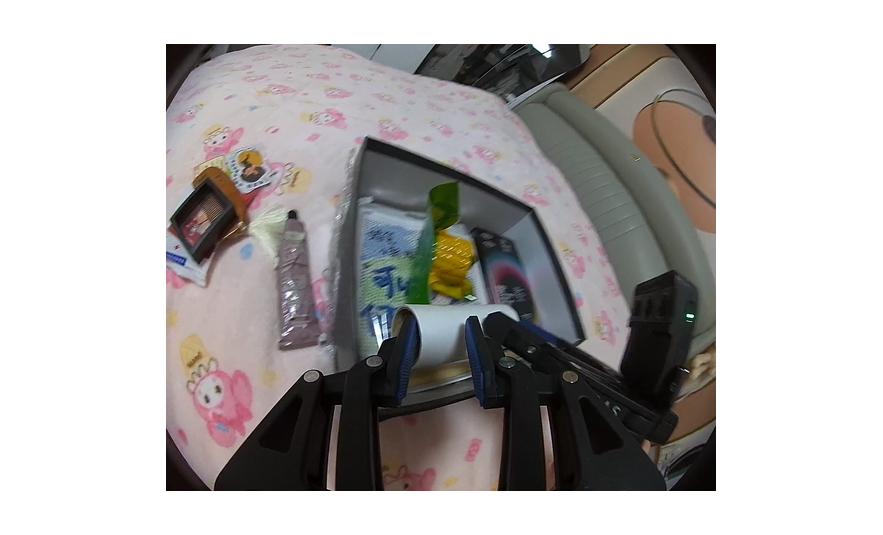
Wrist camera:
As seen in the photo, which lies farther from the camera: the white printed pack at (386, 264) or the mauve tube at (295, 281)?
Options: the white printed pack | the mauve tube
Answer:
the white printed pack
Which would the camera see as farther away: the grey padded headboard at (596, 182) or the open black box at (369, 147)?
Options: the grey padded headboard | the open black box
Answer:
the grey padded headboard
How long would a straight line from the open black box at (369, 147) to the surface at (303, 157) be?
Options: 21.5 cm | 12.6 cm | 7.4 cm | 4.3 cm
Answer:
12.6 cm
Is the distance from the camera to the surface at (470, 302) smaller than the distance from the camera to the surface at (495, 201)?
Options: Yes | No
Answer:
Yes
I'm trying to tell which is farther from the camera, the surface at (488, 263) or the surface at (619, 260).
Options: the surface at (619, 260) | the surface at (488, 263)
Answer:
the surface at (619, 260)
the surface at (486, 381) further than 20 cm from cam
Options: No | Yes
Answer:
No
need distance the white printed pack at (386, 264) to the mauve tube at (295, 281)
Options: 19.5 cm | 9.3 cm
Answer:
9.3 cm
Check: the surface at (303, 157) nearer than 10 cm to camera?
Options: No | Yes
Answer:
No
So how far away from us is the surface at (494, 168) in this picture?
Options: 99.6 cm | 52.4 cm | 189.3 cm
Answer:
52.4 cm
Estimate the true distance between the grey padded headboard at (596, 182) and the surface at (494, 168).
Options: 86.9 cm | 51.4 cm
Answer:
51.4 cm
